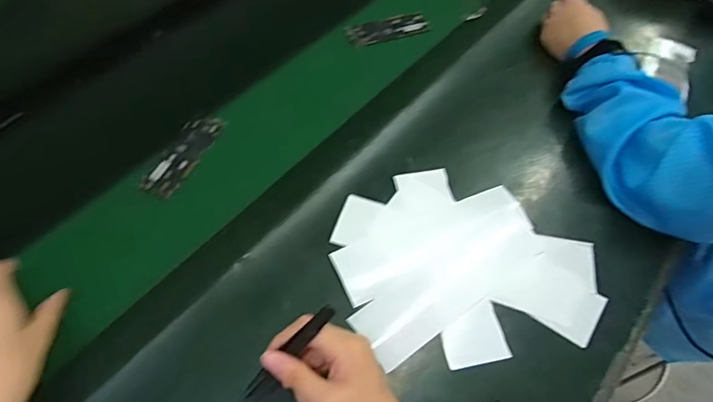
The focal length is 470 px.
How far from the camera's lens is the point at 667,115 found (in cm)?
50.2

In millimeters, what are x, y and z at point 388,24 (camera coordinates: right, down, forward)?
(46, -256, 689)

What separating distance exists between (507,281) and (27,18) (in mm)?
729

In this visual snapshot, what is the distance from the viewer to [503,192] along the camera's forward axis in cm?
53.9

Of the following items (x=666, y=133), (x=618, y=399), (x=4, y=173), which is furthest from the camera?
(x=618, y=399)

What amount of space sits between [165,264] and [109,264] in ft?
0.165

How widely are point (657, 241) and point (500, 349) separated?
0.225 m

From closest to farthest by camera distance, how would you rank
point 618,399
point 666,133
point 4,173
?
point 666,133, point 4,173, point 618,399

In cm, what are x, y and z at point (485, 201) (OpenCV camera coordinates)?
(14.6, 0.0, 53.6)

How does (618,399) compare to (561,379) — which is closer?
(561,379)

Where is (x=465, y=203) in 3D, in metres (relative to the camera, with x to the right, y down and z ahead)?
(0.123, 0.002, 0.535)

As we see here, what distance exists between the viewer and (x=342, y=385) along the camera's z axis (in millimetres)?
339

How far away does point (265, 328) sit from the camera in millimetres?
441

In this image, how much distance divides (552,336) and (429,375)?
13.1 cm

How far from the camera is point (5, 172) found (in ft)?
1.778

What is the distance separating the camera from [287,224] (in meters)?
0.491

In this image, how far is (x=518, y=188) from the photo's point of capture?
0.541 metres

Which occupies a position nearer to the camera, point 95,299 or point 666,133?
point 95,299

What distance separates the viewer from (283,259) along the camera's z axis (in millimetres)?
472

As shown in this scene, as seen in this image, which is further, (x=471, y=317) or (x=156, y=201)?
(x=156, y=201)

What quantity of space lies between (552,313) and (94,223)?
1.540ft

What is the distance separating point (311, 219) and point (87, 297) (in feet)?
0.727

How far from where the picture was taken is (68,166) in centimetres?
57.0
